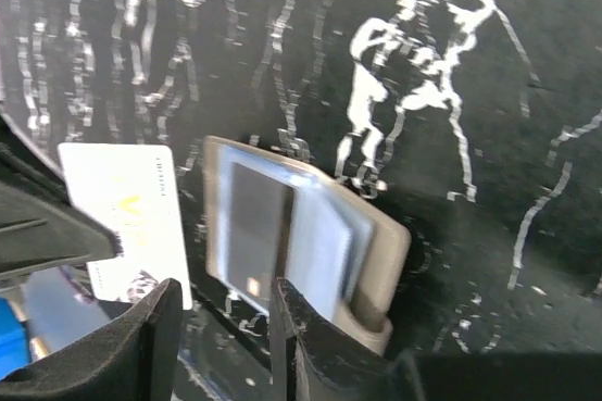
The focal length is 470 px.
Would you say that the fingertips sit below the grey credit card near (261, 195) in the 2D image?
Yes.
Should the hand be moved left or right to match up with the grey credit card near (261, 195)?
Easy: right.
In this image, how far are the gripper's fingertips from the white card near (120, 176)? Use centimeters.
8.3 centimeters, roughly.
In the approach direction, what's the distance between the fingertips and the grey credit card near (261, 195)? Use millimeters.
About 107 millimeters along the axis.
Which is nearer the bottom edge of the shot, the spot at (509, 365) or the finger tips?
The spot at (509, 365) is nearer the bottom of the shot than the finger tips.
